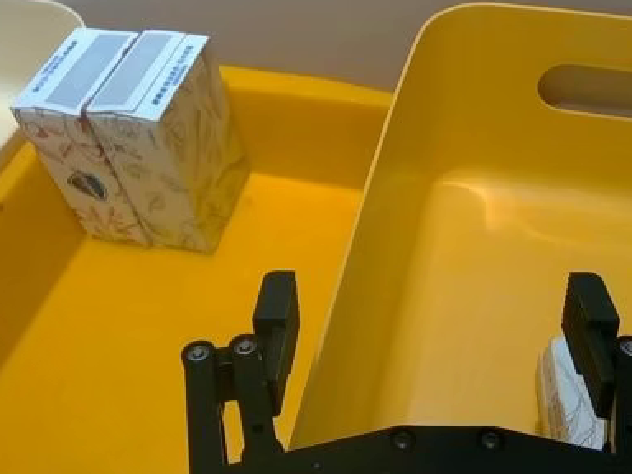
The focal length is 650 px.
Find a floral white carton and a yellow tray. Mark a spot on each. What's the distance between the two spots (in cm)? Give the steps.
Floral white carton: at (162, 117), depth ≈ 27.4 cm
Yellow tray: at (25, 400), depth ≈ 29.2 cm
Difference across the image ≈ 14.6 cm
Depth difference = 29.2 - 27.4 = 1.8 cm
Distance = √(difference across the image² + depth difference²) = √(14.6² + 1.8²) = 14.7 cm
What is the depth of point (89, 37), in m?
0.313
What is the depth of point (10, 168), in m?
0.296
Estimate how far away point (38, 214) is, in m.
0.311
